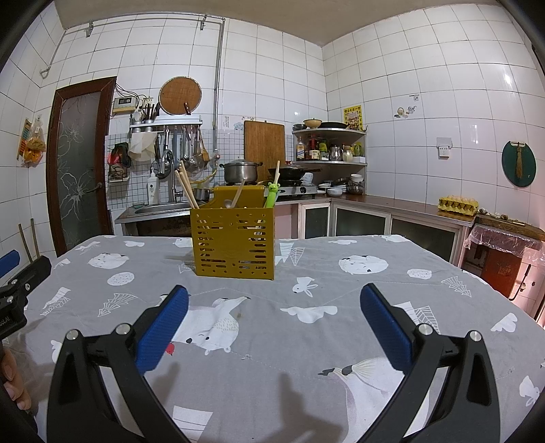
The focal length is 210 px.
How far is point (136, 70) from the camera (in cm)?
112.4
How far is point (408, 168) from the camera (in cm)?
152.4
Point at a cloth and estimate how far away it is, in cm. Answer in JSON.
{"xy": [252, 365], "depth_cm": 18.1}
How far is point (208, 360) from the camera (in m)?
0.182
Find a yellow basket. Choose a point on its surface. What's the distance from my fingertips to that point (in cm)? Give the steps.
Where the fingertips would meet: pixel (275, 281), depth ≈ 12.9 cm
Yellow basket: pixel (233, 242), depth ≈ 36.7 cm
Forward = object depth − fingertip depth = 36.7 − 12.9 = 23.8 cm
Right of the fingertips ≈ -7.1 cm
Down from the fingertips ≈ -0.4 cm
Straight-line distance = √(forward² + right² + down²) = √(23.8² + (-7.1)² + (-0.4)²) = 24.8 cm
